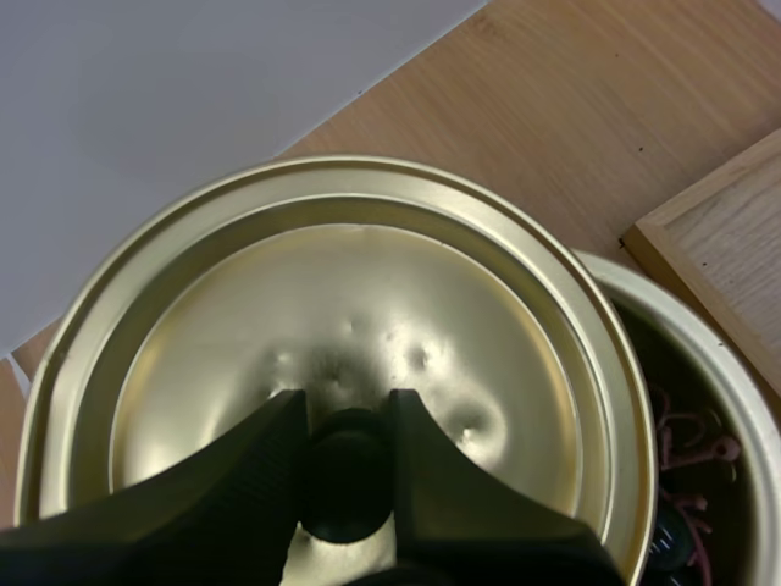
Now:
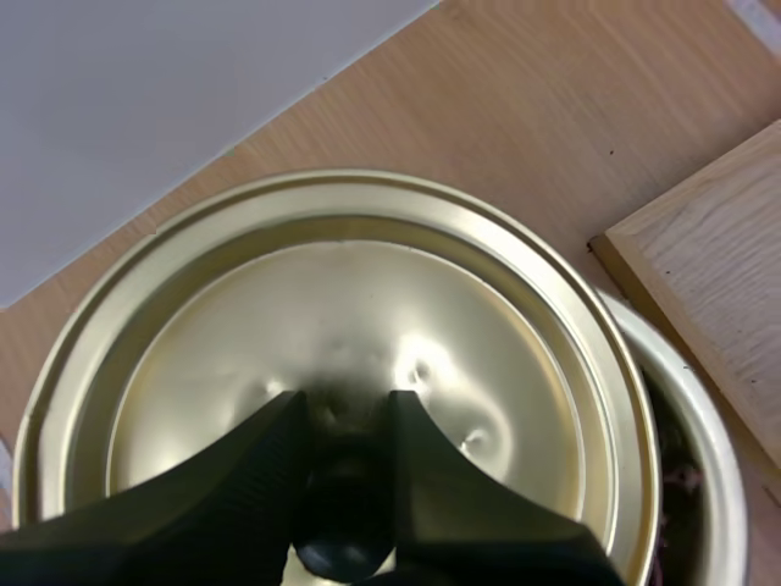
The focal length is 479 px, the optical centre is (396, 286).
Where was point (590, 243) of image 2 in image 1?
[621, 238]
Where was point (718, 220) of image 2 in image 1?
[756, 210]
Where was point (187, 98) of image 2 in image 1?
[233, 116]
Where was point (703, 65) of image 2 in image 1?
[733, 60]
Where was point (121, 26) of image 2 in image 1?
[177, 56]
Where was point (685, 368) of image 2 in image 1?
[720, 345]
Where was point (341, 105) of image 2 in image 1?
[374, 116]
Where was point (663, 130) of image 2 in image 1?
[693, 125]
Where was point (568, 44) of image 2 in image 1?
[593, 48]
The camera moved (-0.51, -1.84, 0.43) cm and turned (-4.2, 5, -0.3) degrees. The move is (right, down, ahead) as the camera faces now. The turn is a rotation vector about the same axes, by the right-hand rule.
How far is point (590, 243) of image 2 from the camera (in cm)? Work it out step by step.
Same point in image 1: (621, 238)
Lens distortion: small
With the camera's turn undone = (621, 238) rotated by (4.2, -5, 0.3) degrees = (574, 206)
Shift in y = 206 - 243 = -37 px
Pixels from centre = 206 - 286 = -80 px
Depth = (focal length × move down - pixels from centre × move ahead) / shift = (479 × (-1.84) - (-80) × 0.43) / (-37) = (-881.36 - (-34.4)) / (-37) = -846.96 / (-37) = 22.9 cm
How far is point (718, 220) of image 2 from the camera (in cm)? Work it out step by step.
Same point in image 1: (756, 210)
Lens distortion: small
With the camera's turn undone = (756, 210) rotated by (4.2, -5, 0.3) degrees = (699, 181)
Shift in y = 181 - 220 = -39 px
Pixels from centre = 181 - 286 = -105 px
Depth = (focal length × move down - pixels from centre × move ahead) / shift = (479 × (-1.84) - (-105) × 0.43) / (-39) = (-881.36 - (-45.15)) / (-39) = -836.21 / (-39) = 21.4 cm
